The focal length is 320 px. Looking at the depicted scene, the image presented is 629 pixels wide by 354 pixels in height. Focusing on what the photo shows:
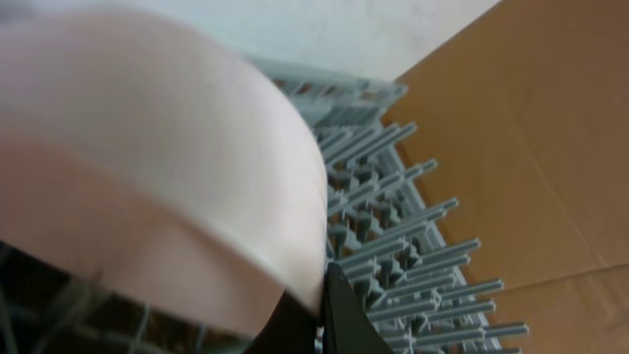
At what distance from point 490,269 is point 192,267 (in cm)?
51.9

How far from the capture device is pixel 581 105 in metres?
0.429

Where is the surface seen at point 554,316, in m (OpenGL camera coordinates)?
(0.362, -0.209, -0.470)

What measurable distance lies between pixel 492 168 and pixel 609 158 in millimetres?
137

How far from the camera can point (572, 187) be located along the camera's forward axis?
442 mm

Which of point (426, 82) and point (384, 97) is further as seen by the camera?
point (426, 82)

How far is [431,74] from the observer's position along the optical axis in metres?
0.545

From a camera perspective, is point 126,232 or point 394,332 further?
point 394,332

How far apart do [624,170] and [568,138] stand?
7.2 cm

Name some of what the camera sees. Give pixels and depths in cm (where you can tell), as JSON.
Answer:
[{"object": "grey dishwasher rack", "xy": [403, 245]}, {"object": "pale wall", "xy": [394, 29], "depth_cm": 43.5}, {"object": "brown board", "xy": [532, 147], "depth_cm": 46.6}, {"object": "white bowl", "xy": [147, 147]}]

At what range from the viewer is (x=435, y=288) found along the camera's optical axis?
1.285ft

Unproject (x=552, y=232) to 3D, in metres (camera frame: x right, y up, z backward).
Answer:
(0.352, -0.083, -0.461)

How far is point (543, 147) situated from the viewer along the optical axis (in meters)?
0.458

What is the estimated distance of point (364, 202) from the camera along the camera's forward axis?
14.91 inches

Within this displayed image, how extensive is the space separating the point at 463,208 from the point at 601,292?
0.204 meters

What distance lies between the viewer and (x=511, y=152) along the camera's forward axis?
483 mm

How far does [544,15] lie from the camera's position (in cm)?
44.5

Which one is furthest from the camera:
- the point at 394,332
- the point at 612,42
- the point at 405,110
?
the point at 405,110
